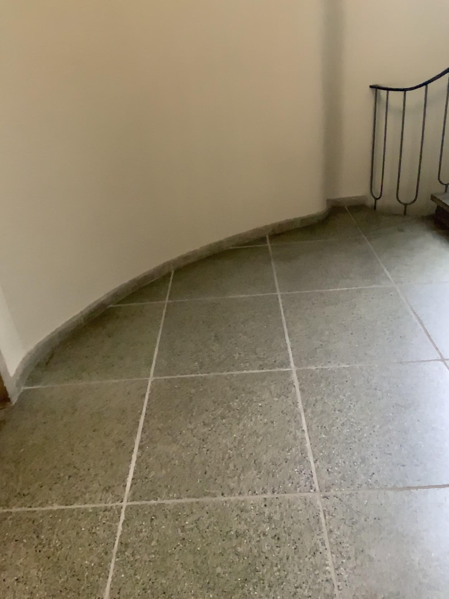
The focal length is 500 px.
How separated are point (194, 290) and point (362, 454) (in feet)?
5.10

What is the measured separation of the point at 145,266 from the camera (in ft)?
10.6

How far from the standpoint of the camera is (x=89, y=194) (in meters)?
2.74

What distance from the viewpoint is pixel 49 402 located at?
228 centimetres

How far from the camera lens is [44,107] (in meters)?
2.39

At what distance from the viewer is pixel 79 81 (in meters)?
2.53

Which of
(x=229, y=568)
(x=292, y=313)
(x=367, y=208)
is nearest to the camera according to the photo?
(x=229, y=568)

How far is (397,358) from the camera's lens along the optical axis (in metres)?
2.33

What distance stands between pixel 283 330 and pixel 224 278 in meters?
0.72

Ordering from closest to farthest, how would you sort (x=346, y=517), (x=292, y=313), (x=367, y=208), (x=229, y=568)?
(x=229, y=568), (x=346, y=517), (x=292, y=313), (x=367, y=208)

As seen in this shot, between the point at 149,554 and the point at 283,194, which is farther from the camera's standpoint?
the point at 283,194

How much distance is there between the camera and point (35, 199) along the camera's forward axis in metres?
2.43

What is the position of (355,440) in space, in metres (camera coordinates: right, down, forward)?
(0.50, 0.56, 1.91)

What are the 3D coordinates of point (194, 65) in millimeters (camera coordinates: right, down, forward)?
(-176, -1364, 3002)

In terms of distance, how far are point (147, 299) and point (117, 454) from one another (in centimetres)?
125

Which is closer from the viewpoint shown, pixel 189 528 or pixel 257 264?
pixel 189 528

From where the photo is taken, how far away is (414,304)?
2.72 meters

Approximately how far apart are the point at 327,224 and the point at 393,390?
6.45ft

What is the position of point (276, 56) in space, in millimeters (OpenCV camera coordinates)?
(340, -1533, 3240)

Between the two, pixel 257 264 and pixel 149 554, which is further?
pixel 257 264

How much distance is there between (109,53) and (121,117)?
321mm

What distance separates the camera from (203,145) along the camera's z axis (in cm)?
324

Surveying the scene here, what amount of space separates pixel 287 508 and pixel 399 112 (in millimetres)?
3149
